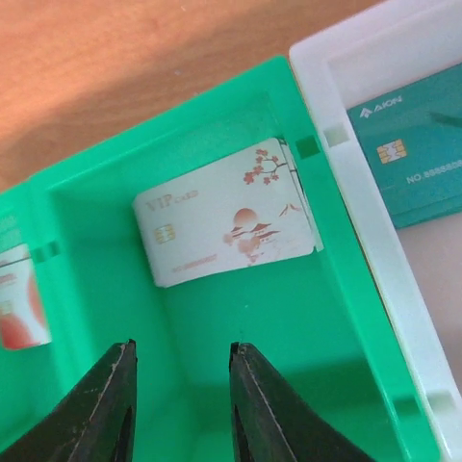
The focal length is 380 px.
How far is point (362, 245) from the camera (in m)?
0.121
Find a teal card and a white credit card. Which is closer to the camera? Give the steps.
Teal card: pixel (423, 134), depth ≈ 16.8 cm
White credit card: pixel (235, 214), depth ≈ 19.9 cm
Depths: 16.8 < 19.9
Answer: teal card
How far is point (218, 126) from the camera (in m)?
0.155
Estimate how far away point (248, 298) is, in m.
0.210
